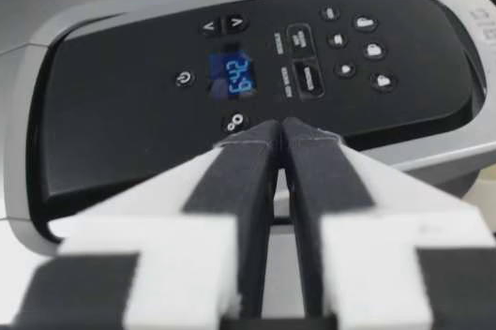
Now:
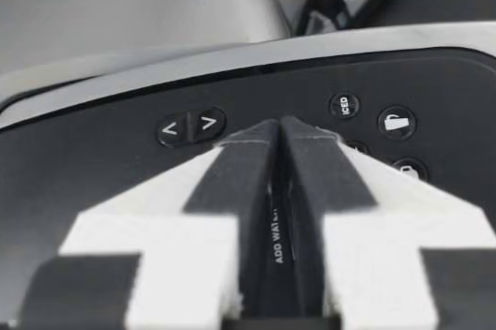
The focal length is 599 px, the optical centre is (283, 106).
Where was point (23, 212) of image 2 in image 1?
[93, 84]
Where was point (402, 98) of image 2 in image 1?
[368, 11]
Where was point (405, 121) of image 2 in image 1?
[371, 21]
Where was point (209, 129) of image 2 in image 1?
[237, 26]
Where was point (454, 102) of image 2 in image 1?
[402, 13]
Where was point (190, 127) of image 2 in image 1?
[223, 26]
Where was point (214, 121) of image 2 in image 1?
[240, 21]
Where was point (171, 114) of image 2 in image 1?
[208, 20]
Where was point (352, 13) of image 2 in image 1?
hidden
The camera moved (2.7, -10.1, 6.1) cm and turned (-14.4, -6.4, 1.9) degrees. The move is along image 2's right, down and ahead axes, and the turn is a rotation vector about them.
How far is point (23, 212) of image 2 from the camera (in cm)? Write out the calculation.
Match in image 1: (93, 84)
Lens distortion: small
Without the rotation = (93, 84) rotated by (14.4, 6.4, -1.9) degrees = (156, -63)
Shift in y = -63 - 212 = -275 px
Pixels from centre = -63 - 106 = -169 px
Depth = (focal length × move down - pixels from centre × move ahead) / shift = (599 × (-10.1) - (-169) × 6.1) / (-275) = (-6049.9 - (-1030.9)) / (-275) = -5019 / (-275) = 18.3 cm
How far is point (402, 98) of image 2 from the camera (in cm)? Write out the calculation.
Match in image 1: (368, 11)
Lens distortion: small
Without the rotation = (368, 11) rotated by (14.4, 6.4, -1.9) degrees = (441, -162)
Shift in y = -162 - 98 = -260 px
Pixels from centre = -162 - 106 = -268 px
Depth = (focal length × move down - pixels from centre × move ahead) / shift = (599 × (-10.1) - (-268) × 6.1) / (-260) = (-6049.9 - (-1634.8)) / (-260) = -4415.1 / (-260) = 17.0 cm
